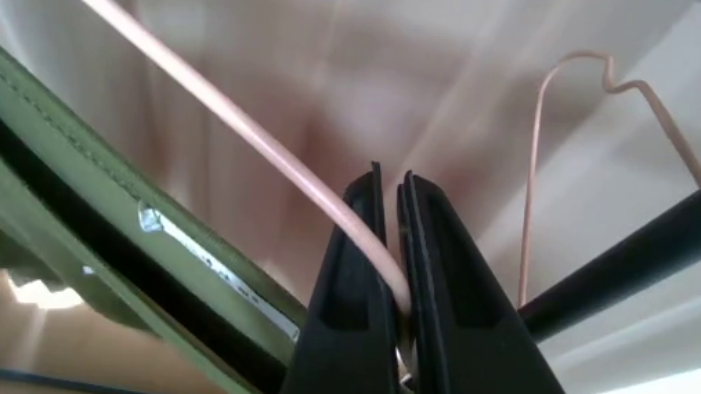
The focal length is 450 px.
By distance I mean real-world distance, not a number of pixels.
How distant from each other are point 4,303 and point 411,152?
91.2 centimetres

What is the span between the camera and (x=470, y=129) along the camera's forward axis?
0.50m

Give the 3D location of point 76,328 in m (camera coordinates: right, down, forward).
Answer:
(-0.571, 0.275, 0.935)

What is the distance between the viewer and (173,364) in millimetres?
958

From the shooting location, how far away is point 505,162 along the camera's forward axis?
0.55 m

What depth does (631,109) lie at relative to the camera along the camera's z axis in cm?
46.7

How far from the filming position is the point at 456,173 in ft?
1.85

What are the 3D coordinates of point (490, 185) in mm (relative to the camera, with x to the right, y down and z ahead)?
(183, -14, 588)

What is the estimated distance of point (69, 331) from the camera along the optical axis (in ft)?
3.05

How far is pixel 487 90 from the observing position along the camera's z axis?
1.467 feet

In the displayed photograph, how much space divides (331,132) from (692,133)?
399 millimetres

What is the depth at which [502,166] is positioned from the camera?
0.55 metres

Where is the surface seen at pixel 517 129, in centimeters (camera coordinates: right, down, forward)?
(18.5, -7.5, 49.7)

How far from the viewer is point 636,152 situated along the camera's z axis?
51.8 cm
